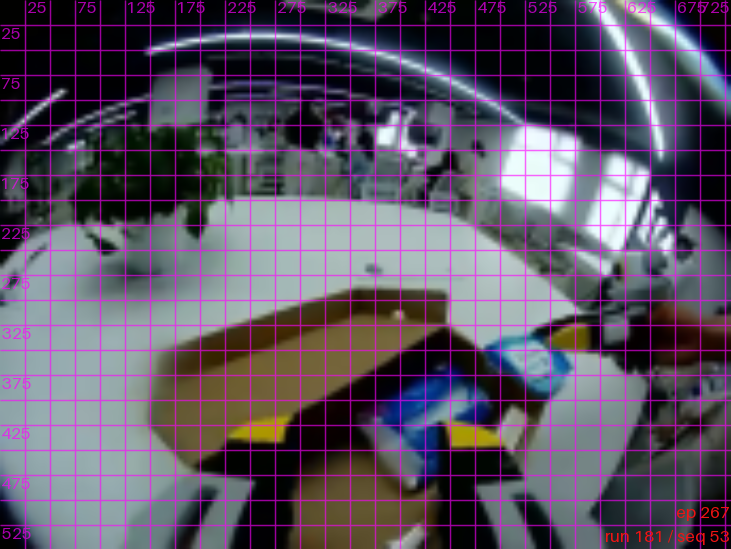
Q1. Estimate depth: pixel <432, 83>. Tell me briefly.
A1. 396 cm from the camera.

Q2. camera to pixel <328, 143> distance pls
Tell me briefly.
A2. Roughly 465 cm.

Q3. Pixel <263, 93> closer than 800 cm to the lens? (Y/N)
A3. Y

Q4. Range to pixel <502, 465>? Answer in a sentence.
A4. It's roughly 6 cm from the lens.

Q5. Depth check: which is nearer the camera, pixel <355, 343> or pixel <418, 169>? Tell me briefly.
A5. Closer: pixel <355, 343>

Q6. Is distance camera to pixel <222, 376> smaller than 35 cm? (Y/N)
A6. Y

